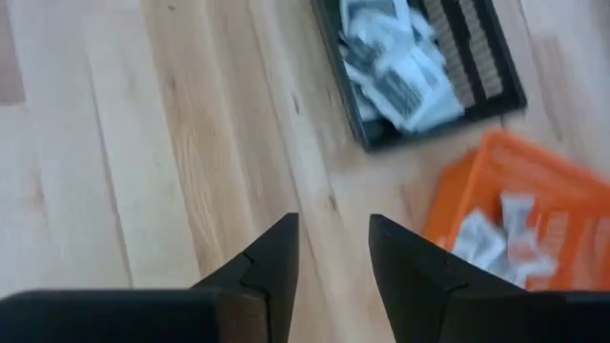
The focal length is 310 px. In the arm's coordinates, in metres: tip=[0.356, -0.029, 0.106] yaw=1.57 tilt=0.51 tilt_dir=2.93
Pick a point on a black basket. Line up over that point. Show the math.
Black basket: pixel (471, 42)
Going straight down, the gripper lands at: (301, 221)
Error right in the image ≈ 0.111 m
Error up in the image ≈ 0.120 m
Image right, in the arm's axes = (cos(yaw), sin(yaw)) = (cos(1.57), sin(1.57)) = (0.001, 1.000)
Image up, in the arm's axes = (-sin(yaw), cos(yaw)) = (-1.000, 0.001)
Move = error right × image right + error up × image up = 0.111 × (0.001, 1.000) + 0.120 × (-1.000, 0.001) = (-0.120, 0.111) m
Goal = tip + move = (0.356, -0.029) + (-0.120, 0.111) = (0.236, 0.082) m
Length of the move = √((-0.120)² + 0.111²) = 0.163 m
Lined up before moving (within 0.02 m)? 0.163 ≥ 0.02, so no
